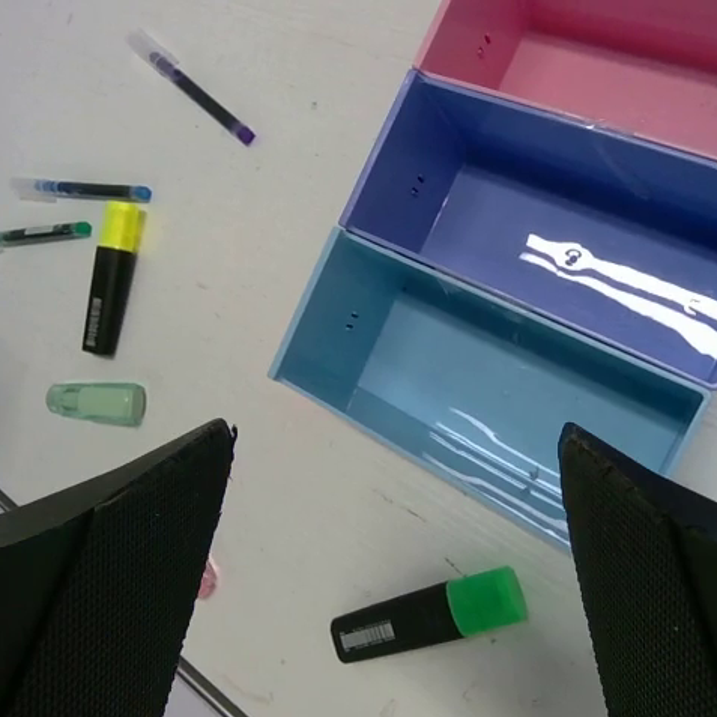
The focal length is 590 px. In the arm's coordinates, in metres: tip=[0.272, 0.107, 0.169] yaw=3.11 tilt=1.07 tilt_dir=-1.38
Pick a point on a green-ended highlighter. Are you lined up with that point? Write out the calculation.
Green-ended highlighter: pixel (426, 614)
Spot straight below the gripper: (522, 443)
Gap right in the image ≈ -0.047 m
Gap up in the image ≈ -0.085 m
Image right, in the arm's axes = (cos(yaw), sin(yaw)) = (cos(3.11), sin(3.11)) = (-1.000, 0.032)
Image up, in the arm's axes = (-sin(yaw), cos(yaw)) = (-0.032, -1.000)
Move = gap right · image right + gap up · image up = -0.047 · (-1.000, 0.032) + (-0.085) · (-0.032, -1.000) = (0.050, 0.083) m
Target = tip + move = (0.272, 0.107) + (0.050, 0.083) = (0.322, 0.190) m
Distance to move = √(0.050² + 0.083²) = 0.097 m
Lined up (within 0.02 m)? 0.097 ≥ 0.02, so no
